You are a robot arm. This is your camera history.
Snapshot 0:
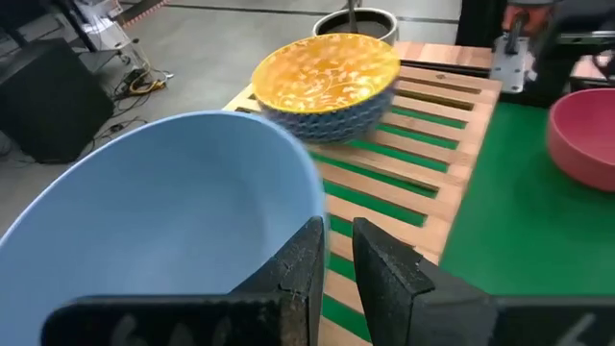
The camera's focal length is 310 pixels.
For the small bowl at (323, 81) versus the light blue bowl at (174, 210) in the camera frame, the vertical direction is up.
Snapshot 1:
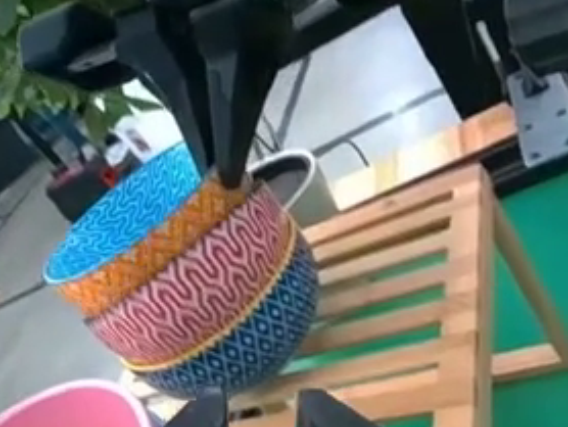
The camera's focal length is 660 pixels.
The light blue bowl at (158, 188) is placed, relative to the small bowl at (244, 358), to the left in this shot.
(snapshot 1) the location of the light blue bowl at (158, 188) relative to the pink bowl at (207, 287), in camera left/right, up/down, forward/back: 2.7 centimeters left, 5.8 centimeters up and 8.1 centimeters forward
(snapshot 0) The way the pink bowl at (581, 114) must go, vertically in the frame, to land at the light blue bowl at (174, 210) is down.
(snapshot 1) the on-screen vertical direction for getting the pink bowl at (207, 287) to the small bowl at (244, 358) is down
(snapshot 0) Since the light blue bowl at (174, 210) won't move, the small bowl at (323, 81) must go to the left in the image to meet it.
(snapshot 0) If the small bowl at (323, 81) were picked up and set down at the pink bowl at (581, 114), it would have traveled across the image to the right.
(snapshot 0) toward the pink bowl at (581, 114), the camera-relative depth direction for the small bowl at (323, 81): farther
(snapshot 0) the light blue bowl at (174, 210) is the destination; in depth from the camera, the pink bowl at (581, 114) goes closer
